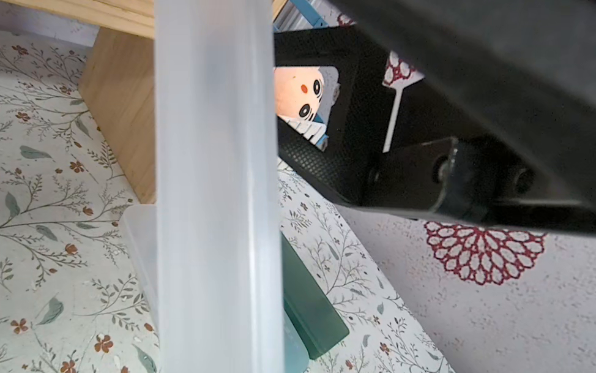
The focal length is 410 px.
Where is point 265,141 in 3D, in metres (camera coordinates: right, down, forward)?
(-0.006, -0.006, 0.065)

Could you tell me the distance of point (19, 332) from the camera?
0.929 feet

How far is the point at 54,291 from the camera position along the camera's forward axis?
321 mm

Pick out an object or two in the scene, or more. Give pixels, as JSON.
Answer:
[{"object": "frosted clear pencil case", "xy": [216, 231]}]

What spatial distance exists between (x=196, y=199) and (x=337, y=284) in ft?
1.916

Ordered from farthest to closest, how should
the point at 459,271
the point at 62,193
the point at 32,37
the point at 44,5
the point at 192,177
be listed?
the point at 459,271
the point at 32,37
the point at 62,193
the point at 44,5
the point at 192,177

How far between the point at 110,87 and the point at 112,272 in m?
0.217

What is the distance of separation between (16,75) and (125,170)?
6.48 inches

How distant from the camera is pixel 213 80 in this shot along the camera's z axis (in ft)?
0.206

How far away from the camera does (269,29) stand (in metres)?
0.069

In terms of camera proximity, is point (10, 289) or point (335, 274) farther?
point (335, 274)

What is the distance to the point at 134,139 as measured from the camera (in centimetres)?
45.6

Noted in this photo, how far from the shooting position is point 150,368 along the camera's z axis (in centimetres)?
33.8

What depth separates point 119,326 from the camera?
13.47 inches

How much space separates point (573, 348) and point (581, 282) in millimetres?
94

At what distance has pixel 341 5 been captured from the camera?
6.0cm

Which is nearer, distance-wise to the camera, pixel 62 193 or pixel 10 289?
pixel 10 289

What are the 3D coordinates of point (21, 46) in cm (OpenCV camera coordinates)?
(-35.2, -16.7, 48.7)
